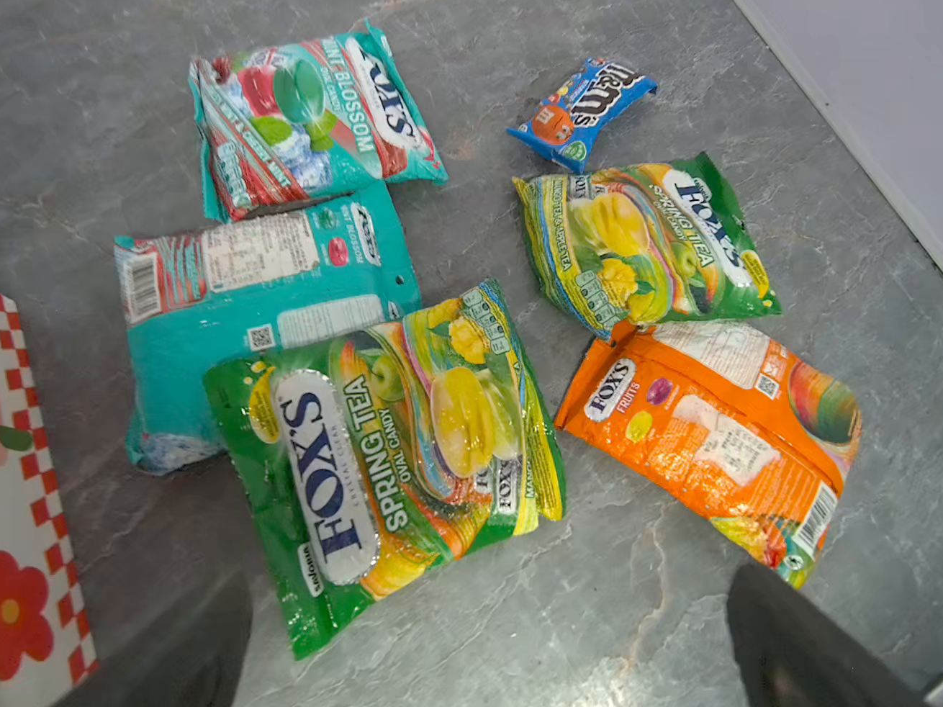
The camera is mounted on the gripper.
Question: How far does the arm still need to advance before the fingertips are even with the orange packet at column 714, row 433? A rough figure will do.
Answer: 15 cm

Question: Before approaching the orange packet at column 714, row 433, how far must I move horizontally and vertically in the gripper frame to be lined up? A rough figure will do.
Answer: right by 13 cm, then down by 8 cm

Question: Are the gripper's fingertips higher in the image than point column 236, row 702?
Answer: yes

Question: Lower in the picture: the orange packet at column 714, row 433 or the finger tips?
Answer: the finger tips

